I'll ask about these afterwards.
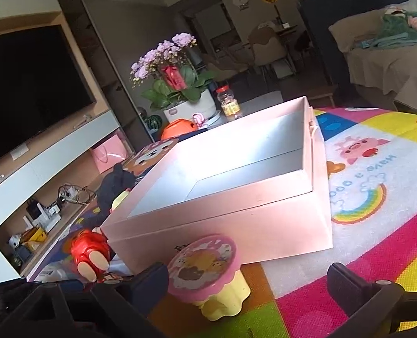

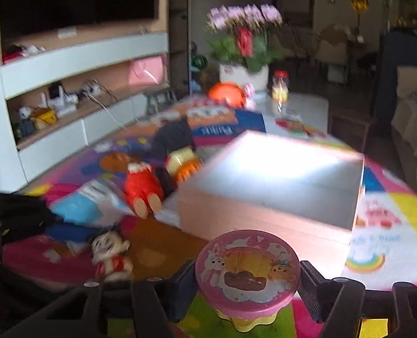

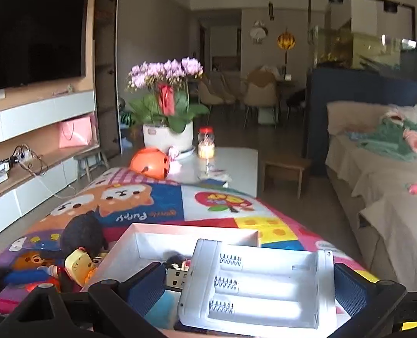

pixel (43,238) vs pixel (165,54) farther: pixel (165,54)
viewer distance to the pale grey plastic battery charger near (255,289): 0.11 m
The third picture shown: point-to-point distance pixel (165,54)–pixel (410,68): 3.74 m
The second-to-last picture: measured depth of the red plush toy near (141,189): 0.37 m
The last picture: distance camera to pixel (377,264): 0.91 m
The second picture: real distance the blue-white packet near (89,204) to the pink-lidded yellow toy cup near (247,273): 0.28 m
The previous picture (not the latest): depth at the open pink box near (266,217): 0.28 m
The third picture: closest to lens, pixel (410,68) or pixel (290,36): pixel (410,68)
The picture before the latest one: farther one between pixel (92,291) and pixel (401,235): pixel (401,235)
